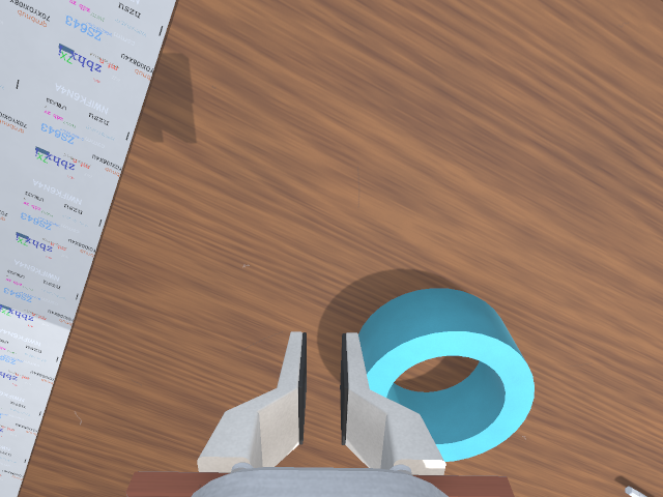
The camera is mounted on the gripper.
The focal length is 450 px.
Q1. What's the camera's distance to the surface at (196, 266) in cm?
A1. 29.9 cm

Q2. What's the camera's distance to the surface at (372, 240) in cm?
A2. 29.1 cm

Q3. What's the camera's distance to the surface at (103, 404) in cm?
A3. 35.4 cm

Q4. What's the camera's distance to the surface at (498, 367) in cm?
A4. 27.6 cm

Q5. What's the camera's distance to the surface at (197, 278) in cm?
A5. 30.3 cm

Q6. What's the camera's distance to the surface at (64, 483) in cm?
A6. 39.5 cm

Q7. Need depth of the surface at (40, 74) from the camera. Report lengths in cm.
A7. 88.1 cm

